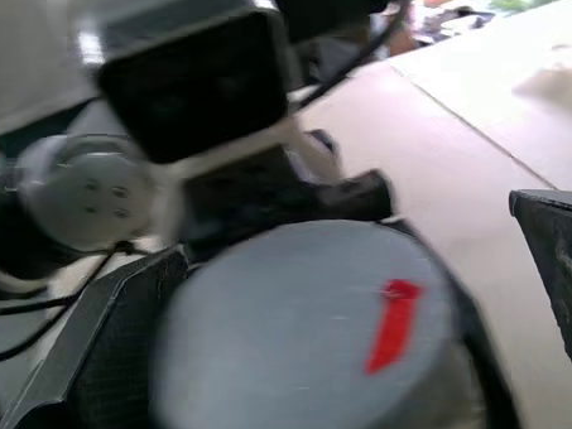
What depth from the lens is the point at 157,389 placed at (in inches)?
3.12

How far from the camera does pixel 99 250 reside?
0.820ft

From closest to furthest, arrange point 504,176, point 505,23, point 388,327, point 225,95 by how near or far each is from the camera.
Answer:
1. point 388,327
2. point 225,95
3. point 504,176
4. point 505,23

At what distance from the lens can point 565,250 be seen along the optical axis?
7.8cm

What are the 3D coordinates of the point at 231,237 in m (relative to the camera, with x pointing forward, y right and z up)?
(0.129, -0.014, -0.006)

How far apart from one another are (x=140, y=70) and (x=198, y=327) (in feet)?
0.172

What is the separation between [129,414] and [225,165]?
0.265ft

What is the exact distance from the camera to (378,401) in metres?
0.068

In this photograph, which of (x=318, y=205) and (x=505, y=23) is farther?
(x=505, y=23)

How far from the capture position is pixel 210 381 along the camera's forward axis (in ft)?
0.268

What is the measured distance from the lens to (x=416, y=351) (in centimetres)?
7.3

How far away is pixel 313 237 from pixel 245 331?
0.082 ft

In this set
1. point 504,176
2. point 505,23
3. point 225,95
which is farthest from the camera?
point 505,23

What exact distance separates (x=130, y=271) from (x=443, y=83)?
54.7cm

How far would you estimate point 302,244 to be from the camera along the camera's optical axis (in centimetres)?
10.1

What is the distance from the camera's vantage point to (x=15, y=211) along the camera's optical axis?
22.9 cm

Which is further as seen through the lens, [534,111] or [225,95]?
[534,111]

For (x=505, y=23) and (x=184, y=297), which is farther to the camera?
(x=505, y=23)

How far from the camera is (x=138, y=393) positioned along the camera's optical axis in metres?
0.075

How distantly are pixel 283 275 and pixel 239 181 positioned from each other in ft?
0.165

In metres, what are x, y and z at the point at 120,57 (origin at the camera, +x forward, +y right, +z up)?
(0.098, -0.032, 0.031)

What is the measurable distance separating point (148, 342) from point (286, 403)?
0.025 meters

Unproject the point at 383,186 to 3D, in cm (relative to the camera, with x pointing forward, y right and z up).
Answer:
(13.6, 2.7, 0.8)
